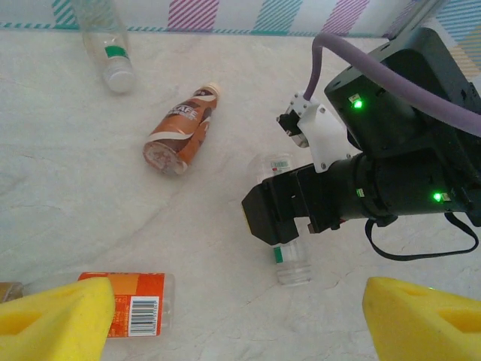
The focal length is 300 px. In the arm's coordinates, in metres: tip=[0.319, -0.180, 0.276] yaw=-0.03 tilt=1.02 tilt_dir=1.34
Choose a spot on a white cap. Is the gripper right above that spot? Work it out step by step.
White cap: at (119, 77)
Going straight down, the gripper lands at: (161, 335)
Error right in the picture ≈ -0.095 m
Error up in the picture ≈ 0.301 m
Picture right, in the arm's axes = (cos(yaw), sin(yaw)) = (cos(-0.03), sin(-0.03)) = (1.000, -0.030)
Picture up, in the arm's axes = (-sin(yaw), cos(yaw)) = (0.030, 1.000)
Move = error right × picture right + error up × picture up = -0.095 × (1.000, -0.030) + 0.301 × (0.030, 1.000) = (-0.086, 0.304) m
Target = tip + move = (0.319, -0.180) + (-0.086, 0.304) = (0.233, 0.124) m
Distance to move = √((-0.086)² + 0.304²) = 0.316 m
Lined up (within 0.02 m)? 0.316 ≥ 0.02, so no
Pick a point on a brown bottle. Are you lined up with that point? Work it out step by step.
Brown bottle: at (174, 142)
Going straight down, the gripper lands at: (161, 335)
Error right in the picture ≈ -0.014 m (as if seen from straight overhead; perspective puts the point's pixel right of the landing spot)
Error up in the picture ≈ 0.195 m
Picture right, in the arm's axes = (cos(yaw), sin(yaw)) = (cos(-0.03), sin(-0.03)) = (1.000, -0.030)
Picture up, in the arm's axes = (-sin(yaw), cos(yaw)) = (0.030, 1.000)
Move = error right × picture right + error up × picture up = -0.014 × (1.000, -0.030) + 0.195 × (0.030, 1.000) = (-0.008, 0.195) m
Target = tip + move = (0.319, -0.180) + (-0.008, 0.195) = (0.311, 0.015) m
Distance to move = √((-0.008)² + 0.195²) = 0.195 m
Lined up (within 0.02 m)? 0.195 ≥ 0.02, so no
